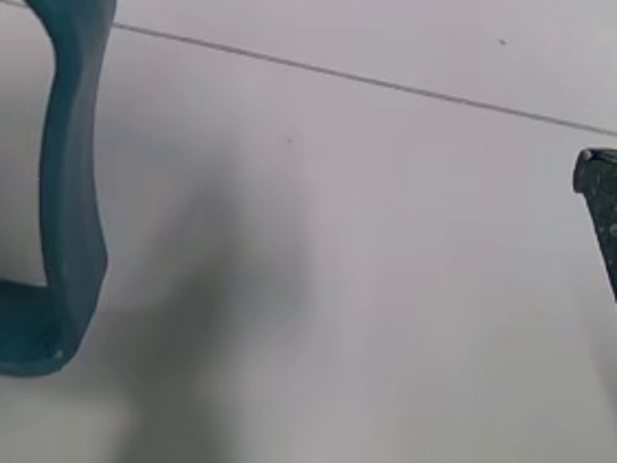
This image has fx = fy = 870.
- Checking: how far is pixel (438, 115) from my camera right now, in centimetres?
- 22.4 centimetres
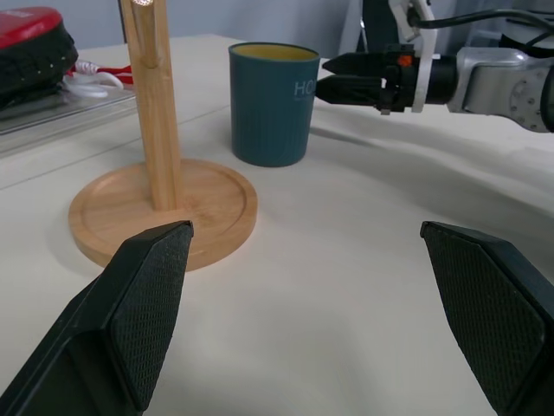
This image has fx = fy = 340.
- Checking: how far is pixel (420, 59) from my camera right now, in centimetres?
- 32.2 centimetres
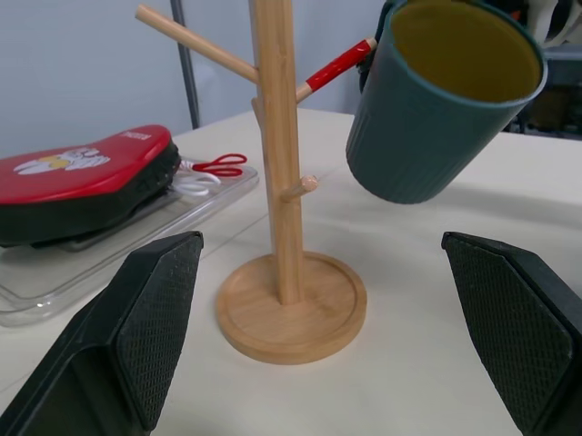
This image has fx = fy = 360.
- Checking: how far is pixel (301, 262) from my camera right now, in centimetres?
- 29.1 centimetres
